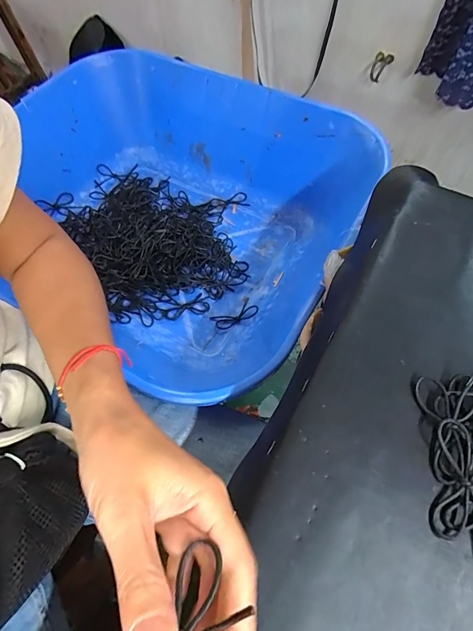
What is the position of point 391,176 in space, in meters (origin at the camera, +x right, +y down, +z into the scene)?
(0.174, -0.156, 0.411)

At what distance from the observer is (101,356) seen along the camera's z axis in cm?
23.4

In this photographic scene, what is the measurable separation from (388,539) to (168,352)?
1.314 feet

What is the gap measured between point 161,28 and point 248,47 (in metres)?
0.352

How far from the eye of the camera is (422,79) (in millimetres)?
960

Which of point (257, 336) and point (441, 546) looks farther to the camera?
point (257, 336)

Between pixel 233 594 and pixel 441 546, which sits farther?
pixel 441 546

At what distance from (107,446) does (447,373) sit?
0.245 m

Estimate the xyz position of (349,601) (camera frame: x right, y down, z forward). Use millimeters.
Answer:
(65, 166, 213)

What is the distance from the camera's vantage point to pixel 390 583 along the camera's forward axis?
0.711 feet

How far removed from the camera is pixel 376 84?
1.039 metres

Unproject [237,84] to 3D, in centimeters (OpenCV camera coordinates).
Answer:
(0.1, -39.9, 63.3)

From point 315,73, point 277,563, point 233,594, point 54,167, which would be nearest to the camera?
point 233,594

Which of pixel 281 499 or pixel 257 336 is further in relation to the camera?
pixel 257 336

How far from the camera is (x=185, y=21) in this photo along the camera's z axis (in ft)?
3.823

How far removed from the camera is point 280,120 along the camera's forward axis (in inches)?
24.92

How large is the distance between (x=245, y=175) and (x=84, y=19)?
130.3cm

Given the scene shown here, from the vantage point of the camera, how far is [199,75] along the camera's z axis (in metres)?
0.654

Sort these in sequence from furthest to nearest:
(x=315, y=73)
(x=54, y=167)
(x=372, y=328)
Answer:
(x=315, y=73), (x=54, y=167), (x=372, y=328)

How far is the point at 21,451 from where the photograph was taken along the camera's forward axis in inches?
11.17

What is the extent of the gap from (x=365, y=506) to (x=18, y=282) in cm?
30.4

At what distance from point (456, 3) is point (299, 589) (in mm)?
1164

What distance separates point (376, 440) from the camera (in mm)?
258
